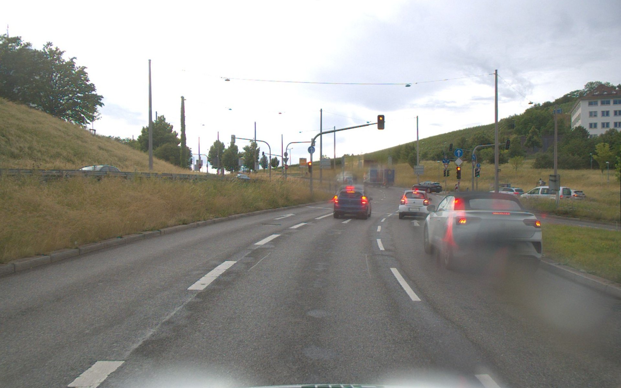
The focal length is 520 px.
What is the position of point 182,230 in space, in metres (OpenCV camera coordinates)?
(-4.28, 1.22, 16.85)

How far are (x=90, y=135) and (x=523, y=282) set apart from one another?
186 ft

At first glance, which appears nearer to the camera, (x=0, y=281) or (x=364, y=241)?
(x=0, y=281)

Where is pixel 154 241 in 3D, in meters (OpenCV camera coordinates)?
(-4.29, 1.27, 13.89)

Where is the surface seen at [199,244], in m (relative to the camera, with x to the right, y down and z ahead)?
(-2.96, 1.29, 13.29)

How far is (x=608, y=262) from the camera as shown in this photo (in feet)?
35.1

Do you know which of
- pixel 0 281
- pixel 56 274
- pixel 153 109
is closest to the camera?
pixel 0 281

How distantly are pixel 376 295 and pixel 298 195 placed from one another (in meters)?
29.2

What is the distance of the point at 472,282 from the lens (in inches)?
352

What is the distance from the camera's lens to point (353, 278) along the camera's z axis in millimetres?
9103

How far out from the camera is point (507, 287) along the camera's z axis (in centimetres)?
845

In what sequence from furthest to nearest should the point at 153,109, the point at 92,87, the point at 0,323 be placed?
the point at 92,87 → the point at 153,109 → the point at 0,323

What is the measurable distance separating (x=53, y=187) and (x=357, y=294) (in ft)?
38.5

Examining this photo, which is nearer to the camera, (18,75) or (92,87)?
(18,75)

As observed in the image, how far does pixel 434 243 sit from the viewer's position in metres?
12.5

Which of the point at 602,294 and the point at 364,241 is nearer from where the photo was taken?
the point at 602,294

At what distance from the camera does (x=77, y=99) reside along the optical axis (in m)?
66.5

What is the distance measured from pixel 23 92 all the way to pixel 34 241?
203 ft

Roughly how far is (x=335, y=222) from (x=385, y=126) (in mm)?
18845

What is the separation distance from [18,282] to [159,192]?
12.1m

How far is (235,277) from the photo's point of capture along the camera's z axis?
8809 mm

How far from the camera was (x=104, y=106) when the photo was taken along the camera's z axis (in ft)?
216

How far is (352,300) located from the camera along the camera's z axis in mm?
7298
